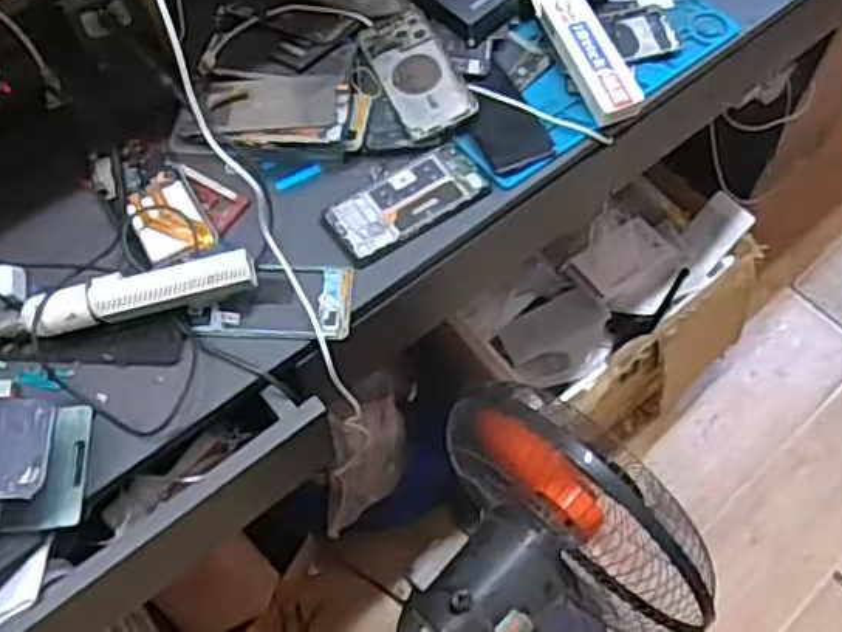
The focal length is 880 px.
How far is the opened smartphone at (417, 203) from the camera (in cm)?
83.9
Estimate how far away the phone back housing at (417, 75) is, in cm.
90.6
